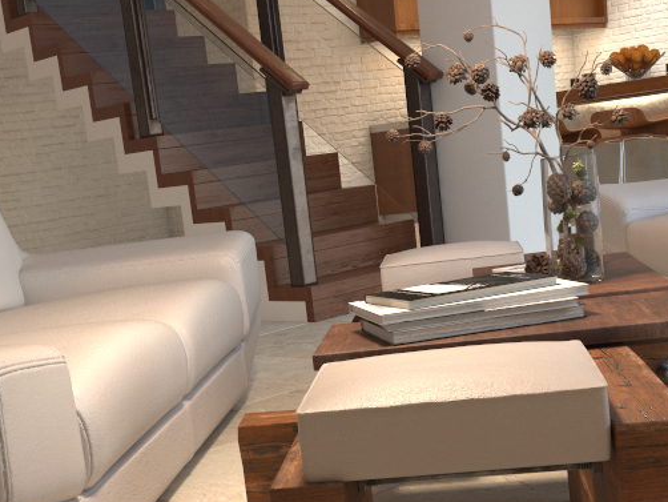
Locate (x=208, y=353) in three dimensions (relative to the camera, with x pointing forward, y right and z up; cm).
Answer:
(298, -32, -26)

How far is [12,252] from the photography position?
363 centimetres

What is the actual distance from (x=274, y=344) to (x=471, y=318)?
269 cm

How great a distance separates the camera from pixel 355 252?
5769 mm

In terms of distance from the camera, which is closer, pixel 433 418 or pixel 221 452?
pixel 433 418

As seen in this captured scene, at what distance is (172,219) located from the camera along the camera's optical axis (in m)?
11.4

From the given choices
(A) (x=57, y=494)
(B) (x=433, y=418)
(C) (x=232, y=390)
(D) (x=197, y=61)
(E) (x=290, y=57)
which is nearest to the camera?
(B) (x=433, y=418)

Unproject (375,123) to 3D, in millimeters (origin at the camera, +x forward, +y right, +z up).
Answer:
(6092, 209, 639)

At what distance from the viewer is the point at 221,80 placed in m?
5.53

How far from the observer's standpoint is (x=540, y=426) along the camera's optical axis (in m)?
1.48

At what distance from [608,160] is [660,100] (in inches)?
19.8

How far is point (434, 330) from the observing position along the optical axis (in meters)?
2.09

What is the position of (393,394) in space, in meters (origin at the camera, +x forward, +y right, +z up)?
(1.53, 0.08, -0.19)

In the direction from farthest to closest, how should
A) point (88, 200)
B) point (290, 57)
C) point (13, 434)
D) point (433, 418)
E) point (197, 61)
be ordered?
point (88, 200)
point (290, 57)
point (197, 61)
point (13, 434)
point (433, 418)

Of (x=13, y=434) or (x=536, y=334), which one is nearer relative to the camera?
(x=13, y=434)

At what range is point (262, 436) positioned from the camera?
91.9 inches

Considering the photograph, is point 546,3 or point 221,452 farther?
point 546,3

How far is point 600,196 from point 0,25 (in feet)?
13.8

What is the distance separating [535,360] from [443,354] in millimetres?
150

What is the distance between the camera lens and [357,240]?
19.0ft

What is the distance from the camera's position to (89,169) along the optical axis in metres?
10.8

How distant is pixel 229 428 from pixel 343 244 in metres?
2.50

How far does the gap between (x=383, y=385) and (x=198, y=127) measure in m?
4.26
